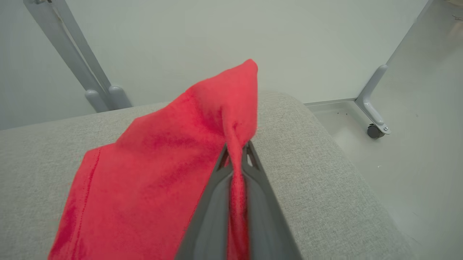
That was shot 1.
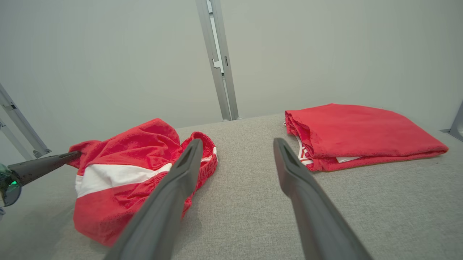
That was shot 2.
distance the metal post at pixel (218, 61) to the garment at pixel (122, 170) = 597mm
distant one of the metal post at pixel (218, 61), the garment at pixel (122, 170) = The metal post
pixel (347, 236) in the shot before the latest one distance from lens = 187mm
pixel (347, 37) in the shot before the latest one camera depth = 628mm
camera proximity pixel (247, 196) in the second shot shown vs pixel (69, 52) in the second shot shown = Pixel (247, 196) in the second shot shown
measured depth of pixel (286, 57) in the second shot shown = 689mm
